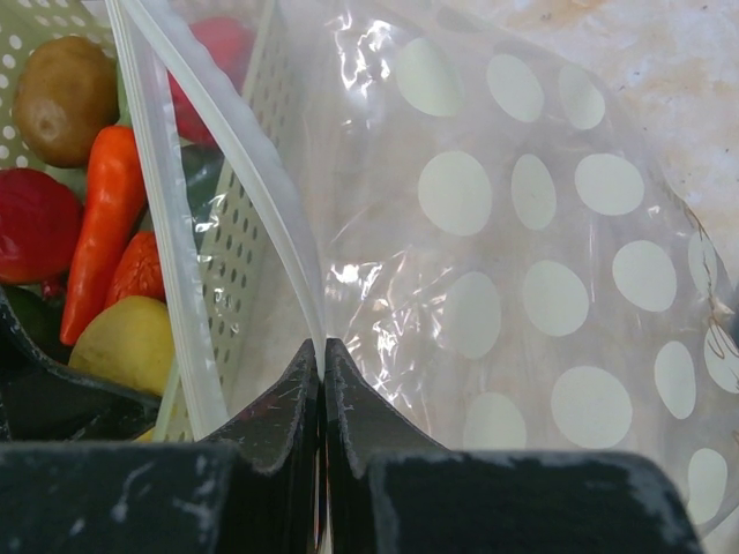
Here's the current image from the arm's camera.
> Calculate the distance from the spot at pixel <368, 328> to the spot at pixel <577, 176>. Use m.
0.150 meters
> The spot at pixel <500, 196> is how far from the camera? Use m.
0.302 meters
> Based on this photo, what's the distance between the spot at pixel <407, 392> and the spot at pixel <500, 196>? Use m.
0.128 meters
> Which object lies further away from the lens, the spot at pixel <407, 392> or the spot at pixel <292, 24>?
The spot at pixel <292, 24>
